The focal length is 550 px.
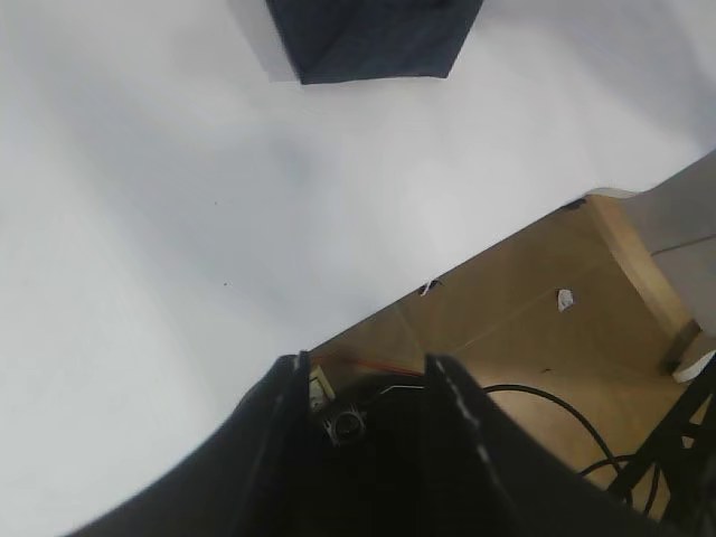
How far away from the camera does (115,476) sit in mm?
314

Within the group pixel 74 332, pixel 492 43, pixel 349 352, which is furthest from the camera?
pixel 349 352

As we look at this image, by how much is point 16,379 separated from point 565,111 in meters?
0.45

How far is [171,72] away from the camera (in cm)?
37.5

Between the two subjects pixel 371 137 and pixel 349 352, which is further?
pixel 349 352

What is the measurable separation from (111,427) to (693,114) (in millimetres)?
567

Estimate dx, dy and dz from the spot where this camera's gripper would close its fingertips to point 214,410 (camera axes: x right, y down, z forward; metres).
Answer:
(-0.090, 0.066, 0.218)

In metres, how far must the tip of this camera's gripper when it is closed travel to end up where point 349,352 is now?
1.28

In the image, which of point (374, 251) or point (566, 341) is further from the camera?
point (566, 341)

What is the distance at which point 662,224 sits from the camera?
1.58 metres

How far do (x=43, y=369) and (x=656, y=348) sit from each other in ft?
5.70

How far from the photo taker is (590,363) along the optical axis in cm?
158.1

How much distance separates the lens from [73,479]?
0.31m

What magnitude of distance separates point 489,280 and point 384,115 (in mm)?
1182

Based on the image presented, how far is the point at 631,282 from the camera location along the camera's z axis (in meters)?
1.69

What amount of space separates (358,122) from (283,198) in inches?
3.38

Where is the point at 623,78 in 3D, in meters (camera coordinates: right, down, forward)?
(0.247, -0.160, 0.517)

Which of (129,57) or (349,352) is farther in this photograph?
(349,352)

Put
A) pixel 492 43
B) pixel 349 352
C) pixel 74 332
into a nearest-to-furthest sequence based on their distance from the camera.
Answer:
pixel 74 332, pixel 492 43, pixel 349 352

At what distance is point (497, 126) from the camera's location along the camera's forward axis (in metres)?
0.46

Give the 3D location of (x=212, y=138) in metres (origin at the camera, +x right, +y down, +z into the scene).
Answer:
(-0.099, -0.076, 0.375)

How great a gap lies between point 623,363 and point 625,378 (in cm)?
4.4

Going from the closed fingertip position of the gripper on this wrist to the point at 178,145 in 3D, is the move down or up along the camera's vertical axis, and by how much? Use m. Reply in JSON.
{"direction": "up", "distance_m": 0.101}

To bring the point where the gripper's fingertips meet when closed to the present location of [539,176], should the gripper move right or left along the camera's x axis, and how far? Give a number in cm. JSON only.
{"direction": "right", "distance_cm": 14.9}

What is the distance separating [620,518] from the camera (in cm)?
6.3

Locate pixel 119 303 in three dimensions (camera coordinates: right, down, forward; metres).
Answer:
(-0.144, 0.032, 0.334)

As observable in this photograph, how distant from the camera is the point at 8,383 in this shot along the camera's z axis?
30.7cm
